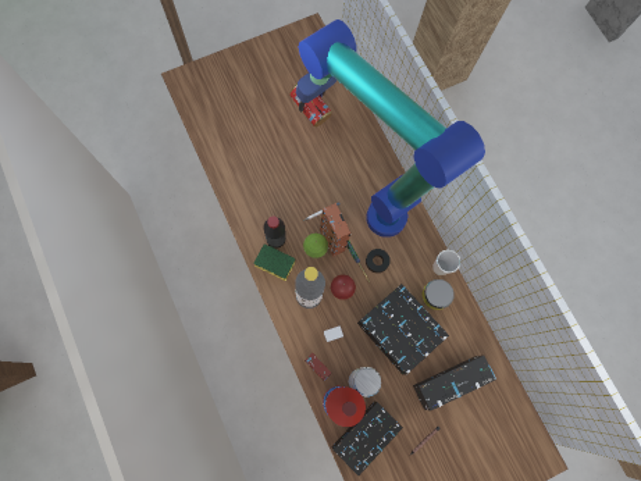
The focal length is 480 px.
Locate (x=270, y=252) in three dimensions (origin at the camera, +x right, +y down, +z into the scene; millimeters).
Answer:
(-145, 35, 1381)

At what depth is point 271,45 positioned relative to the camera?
1.616m

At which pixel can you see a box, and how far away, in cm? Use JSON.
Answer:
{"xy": [367, 438], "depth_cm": 122.4}

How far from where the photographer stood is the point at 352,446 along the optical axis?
1.217m

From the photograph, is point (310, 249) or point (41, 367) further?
point (41, 367)

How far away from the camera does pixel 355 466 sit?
120.4cm

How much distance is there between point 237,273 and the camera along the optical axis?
2.106m

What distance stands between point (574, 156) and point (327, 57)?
1.724 metres

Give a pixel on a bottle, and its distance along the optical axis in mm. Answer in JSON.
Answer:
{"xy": [344, 406], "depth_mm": 1006}

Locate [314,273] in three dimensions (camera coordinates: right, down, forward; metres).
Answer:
(-0.013, 0.075, 1.096)

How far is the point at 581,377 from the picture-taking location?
1.233m

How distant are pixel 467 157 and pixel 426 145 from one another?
0.267 ft

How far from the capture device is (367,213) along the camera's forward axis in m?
1.429

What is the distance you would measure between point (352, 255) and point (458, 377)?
44.6 centimetres

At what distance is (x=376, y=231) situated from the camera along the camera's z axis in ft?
4.664

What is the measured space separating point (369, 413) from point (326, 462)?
80.0cm

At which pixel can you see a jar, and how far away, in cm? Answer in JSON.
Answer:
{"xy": [364, 381], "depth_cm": 120.1}

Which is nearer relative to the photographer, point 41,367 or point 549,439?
point 549,439

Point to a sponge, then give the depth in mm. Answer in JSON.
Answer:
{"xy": [274, 262], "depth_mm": 1373}

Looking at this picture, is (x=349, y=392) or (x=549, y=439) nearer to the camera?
(x=349, y=392)

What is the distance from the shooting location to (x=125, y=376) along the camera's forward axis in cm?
108.1
